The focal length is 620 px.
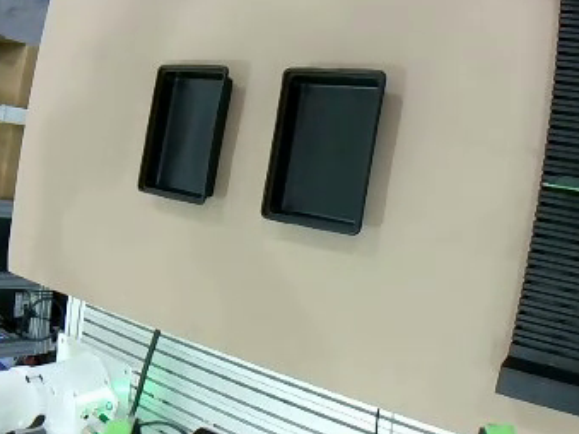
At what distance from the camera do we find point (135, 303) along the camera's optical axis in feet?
3.006

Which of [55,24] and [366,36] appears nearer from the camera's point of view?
[366,36]

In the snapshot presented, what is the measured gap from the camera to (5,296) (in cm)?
244.0

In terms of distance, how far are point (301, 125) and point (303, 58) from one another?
0.089 metres

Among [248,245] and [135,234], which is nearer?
[248,245]

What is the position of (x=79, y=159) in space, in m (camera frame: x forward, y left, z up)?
(1.016, 0.363, 0.103)

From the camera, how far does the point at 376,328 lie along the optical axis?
694 millimetres

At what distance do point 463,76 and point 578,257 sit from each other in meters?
0.237

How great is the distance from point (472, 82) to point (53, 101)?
2.529 feet

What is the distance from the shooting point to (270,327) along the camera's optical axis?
2.546ft

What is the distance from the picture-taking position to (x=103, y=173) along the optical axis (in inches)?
38.42

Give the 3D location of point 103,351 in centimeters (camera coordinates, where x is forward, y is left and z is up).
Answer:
(114.4, 36.7, -25.9)

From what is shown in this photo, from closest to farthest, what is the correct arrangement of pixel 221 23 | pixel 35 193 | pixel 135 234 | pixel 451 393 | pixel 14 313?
pixel 451 393, pixel 221 23, pixel 135 234, pixel 35 193, pixel 14 313

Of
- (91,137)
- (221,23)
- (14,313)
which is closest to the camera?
(221,23)

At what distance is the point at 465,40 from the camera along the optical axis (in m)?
0.654

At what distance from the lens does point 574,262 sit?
1.816ft

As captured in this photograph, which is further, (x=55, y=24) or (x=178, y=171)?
(x=55, y=24)

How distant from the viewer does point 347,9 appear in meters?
0.742

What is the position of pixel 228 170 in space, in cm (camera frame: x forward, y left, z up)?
(83.1, 8.4, 6.5)

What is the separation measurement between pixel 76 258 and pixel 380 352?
0.577 m

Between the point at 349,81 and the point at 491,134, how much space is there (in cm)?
18.1

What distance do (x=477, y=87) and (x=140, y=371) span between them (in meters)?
0.787

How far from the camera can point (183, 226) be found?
870 mm
